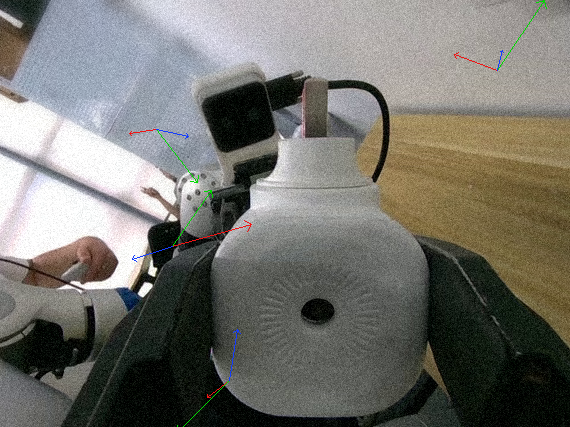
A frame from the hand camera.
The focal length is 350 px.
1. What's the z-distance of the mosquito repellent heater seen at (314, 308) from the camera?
88 mm
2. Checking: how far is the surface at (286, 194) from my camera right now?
88 mm
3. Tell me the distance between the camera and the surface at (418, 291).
83 mm
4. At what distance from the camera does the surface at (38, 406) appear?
212 mm
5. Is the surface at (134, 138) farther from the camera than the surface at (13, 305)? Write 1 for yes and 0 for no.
1
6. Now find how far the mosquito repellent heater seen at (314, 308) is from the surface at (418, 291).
26 mm
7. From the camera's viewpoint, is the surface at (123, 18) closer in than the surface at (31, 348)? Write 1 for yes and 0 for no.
0
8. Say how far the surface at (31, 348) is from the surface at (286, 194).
276 mm
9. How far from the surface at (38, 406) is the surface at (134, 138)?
1195 mm
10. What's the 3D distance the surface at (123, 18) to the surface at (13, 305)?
1179 mm
